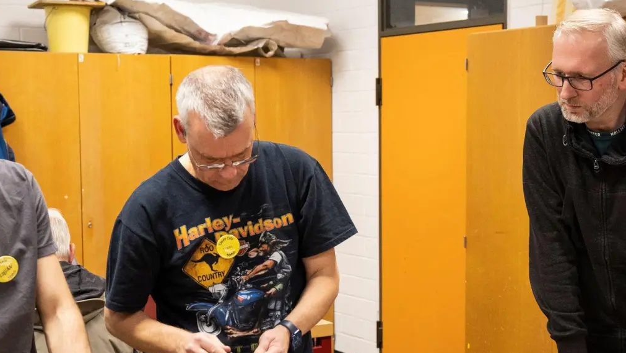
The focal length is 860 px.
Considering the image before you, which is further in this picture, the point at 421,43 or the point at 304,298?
the point at 421,43

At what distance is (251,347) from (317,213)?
0.35 meters

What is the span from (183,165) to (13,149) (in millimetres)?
2757

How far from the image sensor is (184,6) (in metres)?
4.97

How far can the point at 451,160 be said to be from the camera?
461cm

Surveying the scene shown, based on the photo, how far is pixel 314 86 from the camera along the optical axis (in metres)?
5.42

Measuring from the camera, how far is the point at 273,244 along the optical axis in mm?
1989

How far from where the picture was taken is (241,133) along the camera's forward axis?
1.83m

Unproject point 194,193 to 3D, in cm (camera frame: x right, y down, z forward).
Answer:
(-27, 4, 193)

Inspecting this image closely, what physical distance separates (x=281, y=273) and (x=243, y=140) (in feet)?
1.15

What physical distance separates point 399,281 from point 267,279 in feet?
10.2

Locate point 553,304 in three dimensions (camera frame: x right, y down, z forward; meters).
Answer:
(0.57, 0.31, 2.07)

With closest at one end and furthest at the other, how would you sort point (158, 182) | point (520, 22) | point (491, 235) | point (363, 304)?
point (158, 182)
point (491, 235)
point (520, 22)
point (363, 304)

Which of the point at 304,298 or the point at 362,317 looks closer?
the point at 304,298

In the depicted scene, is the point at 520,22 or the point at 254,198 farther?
the point at 520,22

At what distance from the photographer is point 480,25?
449cm

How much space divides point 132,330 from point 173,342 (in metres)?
0.13

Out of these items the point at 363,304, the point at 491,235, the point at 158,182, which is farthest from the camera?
the point at 363,304

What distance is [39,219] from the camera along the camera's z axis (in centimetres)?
180

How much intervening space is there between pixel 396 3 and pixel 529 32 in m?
1.69

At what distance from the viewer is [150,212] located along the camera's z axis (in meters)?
1.89

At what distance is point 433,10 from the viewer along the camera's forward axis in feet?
15.8

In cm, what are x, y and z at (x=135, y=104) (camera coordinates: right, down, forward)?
(-99, -40, 480)
